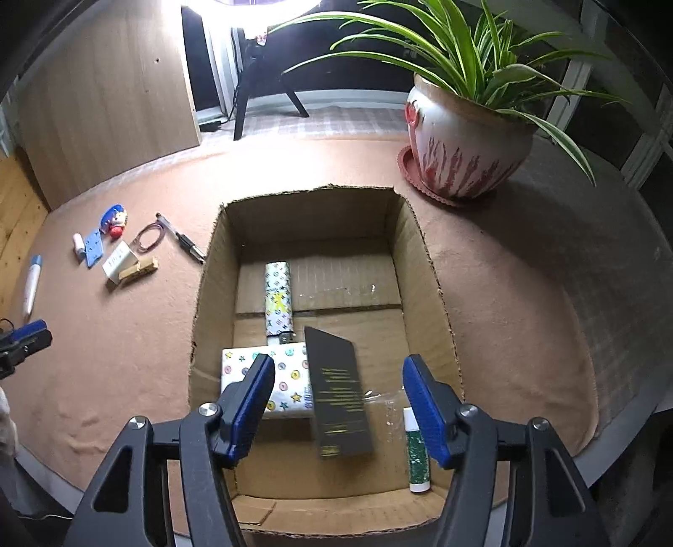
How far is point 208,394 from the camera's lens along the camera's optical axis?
0.159 m

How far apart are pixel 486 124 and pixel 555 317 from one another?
0.233 meters

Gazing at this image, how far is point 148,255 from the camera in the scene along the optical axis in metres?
0.267

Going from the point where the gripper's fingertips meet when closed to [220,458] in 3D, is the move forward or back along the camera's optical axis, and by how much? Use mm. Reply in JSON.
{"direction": "back", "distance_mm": 70}

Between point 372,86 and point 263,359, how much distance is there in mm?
615

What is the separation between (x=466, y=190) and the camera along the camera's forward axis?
0.272m

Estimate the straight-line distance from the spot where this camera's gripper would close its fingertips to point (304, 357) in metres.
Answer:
0.060

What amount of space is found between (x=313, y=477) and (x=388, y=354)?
0.396 ft

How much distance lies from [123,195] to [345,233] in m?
0.426

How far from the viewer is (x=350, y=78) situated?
43.3 centimetres

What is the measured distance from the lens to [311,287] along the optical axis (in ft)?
0.784

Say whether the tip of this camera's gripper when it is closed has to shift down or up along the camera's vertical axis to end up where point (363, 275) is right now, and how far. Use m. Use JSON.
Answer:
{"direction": "up", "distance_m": 0.052}

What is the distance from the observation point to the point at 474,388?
201 mm

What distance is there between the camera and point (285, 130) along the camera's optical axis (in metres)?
0.398

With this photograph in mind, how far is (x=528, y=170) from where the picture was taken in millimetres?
372

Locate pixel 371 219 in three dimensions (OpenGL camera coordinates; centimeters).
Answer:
(3.4, 7.2, -24.9)

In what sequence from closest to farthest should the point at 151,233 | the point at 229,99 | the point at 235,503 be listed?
the point at 235,503
the point at 151,233
the point at 229,99

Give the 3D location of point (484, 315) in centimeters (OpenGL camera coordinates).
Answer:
(14.9, -2.4, -23.3)

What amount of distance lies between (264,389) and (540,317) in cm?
29.6

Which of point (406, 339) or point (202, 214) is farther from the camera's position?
point (202, 214)

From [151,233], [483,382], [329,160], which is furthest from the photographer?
[329,160]

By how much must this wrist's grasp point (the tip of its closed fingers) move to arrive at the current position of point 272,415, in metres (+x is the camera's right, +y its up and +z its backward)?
(-0.047, -0.051, -0.037)

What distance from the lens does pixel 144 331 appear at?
0.726 ft

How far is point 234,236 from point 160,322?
122 millimetres

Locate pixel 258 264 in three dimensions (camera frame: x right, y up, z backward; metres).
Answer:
(-0.079, 0.028, -0.250)

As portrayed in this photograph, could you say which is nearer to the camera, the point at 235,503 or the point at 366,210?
the point at 235,503
